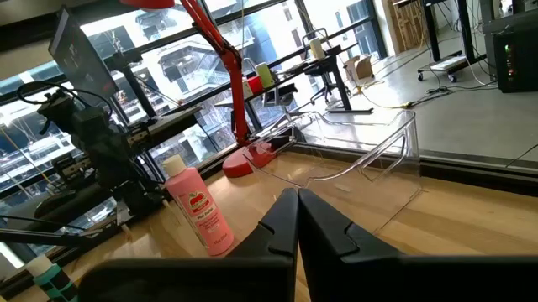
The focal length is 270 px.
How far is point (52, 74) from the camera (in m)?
3.042
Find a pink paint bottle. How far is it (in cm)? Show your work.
Pixel: (186, 185)
Opposite edges: (169, 159), (225, 249)
Size in the image = sqrt((225 - 169)^2 + (249 - 159)^2) = 106 px
Physical size ≈ 16.2 cm
Depth = focal length * physical size / size in the image = 270 * 16.2 / 106 = 41.3 cm
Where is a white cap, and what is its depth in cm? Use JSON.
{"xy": [39, 264], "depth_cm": 42.6}
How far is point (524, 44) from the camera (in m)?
2.048
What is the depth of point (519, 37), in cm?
205.0
